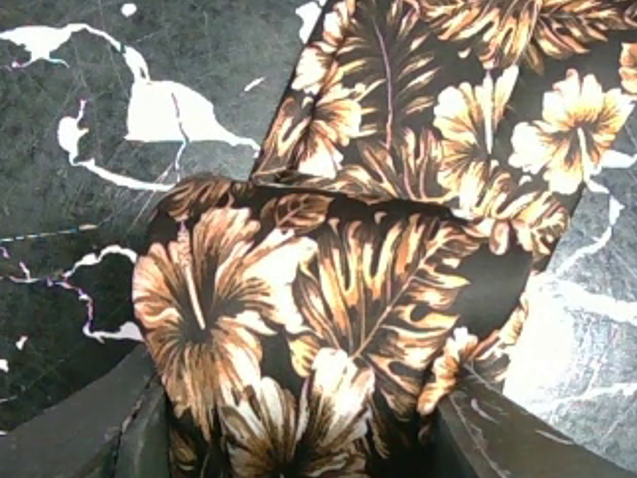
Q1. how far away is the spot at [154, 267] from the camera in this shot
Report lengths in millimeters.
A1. 107 mm

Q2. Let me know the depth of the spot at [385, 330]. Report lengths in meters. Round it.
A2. 0.10 m

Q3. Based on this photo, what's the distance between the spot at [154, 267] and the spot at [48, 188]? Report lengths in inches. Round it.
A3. 2 in

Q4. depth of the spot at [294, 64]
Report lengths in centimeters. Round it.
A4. 16 cm

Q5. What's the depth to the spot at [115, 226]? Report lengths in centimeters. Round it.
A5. 15 cm

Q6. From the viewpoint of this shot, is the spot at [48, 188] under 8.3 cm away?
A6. no

